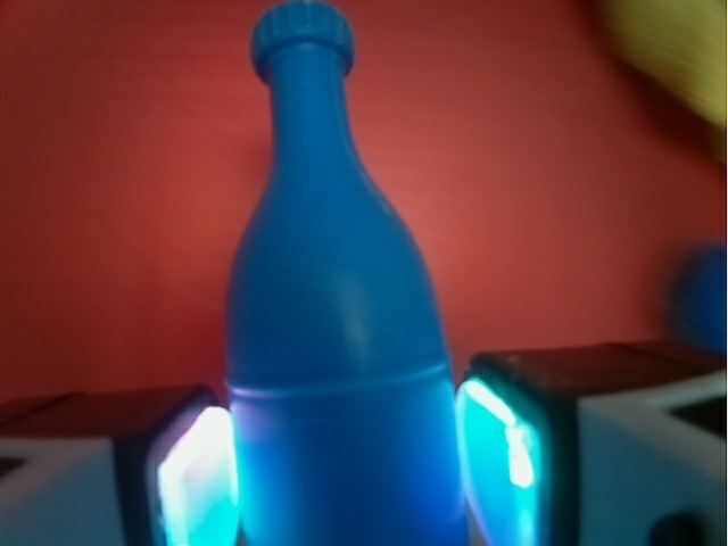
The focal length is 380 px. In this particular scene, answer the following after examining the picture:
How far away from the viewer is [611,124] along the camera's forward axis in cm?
12.5

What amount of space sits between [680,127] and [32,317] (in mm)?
232

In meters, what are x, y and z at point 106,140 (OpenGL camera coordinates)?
(-0.070, 0.041, -0.106)

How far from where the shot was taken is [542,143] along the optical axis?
122 mm

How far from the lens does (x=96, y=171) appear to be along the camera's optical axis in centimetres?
10.6

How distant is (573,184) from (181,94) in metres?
0.129

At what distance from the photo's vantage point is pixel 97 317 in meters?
0.106

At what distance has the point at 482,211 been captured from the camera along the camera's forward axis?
0.393ft

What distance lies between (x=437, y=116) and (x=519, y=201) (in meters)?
0.038

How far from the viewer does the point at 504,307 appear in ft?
0.395

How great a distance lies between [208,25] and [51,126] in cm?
5.6

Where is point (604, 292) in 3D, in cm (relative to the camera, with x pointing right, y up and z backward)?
(8.9, -0.5, -12.5)

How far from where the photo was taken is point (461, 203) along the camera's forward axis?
0.119m

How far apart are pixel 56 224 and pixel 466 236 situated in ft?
0.409

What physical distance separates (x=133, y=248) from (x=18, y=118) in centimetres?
5.4

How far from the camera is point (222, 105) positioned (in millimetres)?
110

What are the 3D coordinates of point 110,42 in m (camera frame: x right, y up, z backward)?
(-0.071, 0.071, -0.105)

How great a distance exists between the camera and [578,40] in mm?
124
